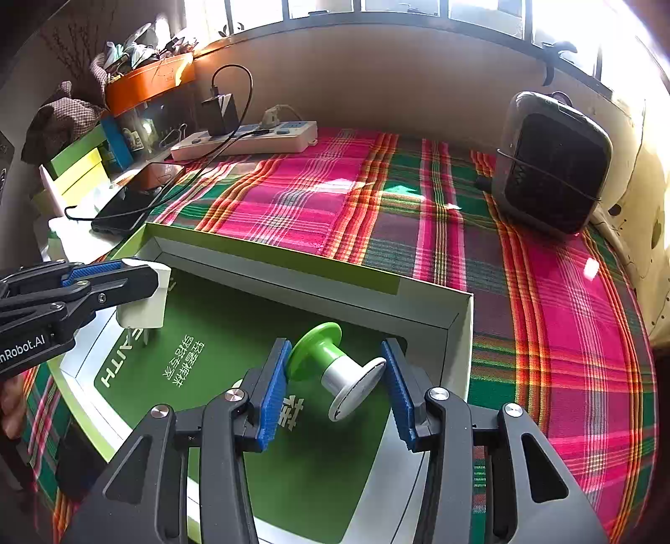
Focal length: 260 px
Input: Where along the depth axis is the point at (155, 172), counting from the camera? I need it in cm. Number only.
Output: 28.6
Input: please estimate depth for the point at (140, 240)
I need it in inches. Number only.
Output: 6.7
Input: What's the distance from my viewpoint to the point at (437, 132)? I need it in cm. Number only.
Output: 34.5
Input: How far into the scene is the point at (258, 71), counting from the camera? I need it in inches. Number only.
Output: 14.4
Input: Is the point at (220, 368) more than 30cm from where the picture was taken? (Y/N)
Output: N.
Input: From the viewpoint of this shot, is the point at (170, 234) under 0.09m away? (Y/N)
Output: N.
